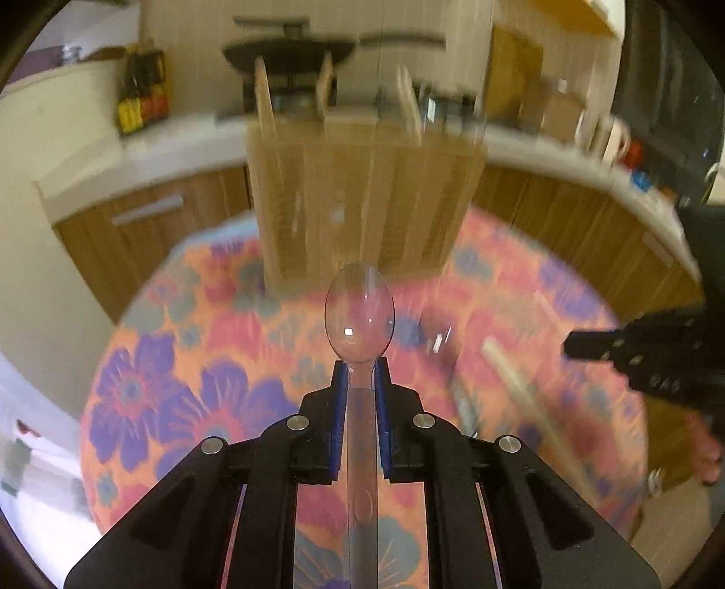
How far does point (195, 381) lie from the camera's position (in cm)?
18.2

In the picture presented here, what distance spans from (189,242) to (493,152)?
534 mm

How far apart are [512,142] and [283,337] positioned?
0.543 m

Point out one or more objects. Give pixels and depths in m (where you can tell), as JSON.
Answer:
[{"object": "clear spoon", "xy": [360, 317]}, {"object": "wooden holder", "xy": [363, 200], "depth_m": 0.196}]

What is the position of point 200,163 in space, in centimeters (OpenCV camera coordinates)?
(-23.1, -19.6, 31.5)

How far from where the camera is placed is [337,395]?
0.095 m

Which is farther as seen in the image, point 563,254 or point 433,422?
point 563,254

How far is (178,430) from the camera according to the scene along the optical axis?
6.06 inches

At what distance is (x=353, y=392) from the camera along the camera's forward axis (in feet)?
0.427

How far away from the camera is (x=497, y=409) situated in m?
0.191

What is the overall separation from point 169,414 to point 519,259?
16.40 inches

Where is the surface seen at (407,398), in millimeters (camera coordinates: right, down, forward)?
(16, 34, 93)

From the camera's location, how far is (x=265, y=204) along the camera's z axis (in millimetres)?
183

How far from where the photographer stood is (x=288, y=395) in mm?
187

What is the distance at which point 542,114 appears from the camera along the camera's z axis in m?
0.673

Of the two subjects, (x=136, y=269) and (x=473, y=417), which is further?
(x=136, y=269)

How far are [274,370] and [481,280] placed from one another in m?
0.233

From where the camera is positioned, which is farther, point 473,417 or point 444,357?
point 444,357
